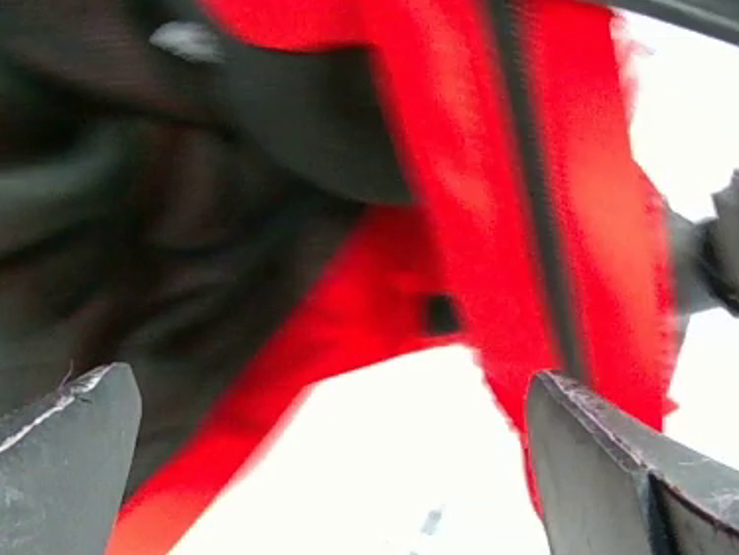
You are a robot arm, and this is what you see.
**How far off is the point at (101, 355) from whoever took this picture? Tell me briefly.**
The depth is 10.6 inches.

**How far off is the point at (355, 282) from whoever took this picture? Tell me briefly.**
The depth is 12.7 inches.

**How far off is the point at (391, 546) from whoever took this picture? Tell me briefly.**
The depth is 12.8 inches.

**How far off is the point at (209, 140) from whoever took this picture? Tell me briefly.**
The depth is 11.2 inches.

